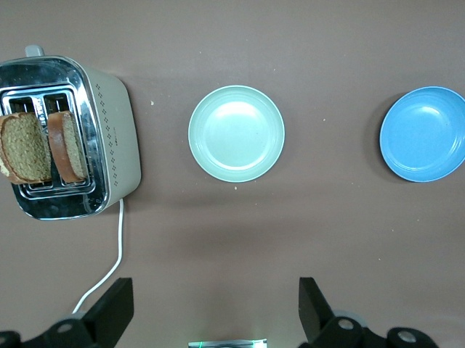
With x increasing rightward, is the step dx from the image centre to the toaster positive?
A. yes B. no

B

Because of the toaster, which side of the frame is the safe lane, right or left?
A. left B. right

B

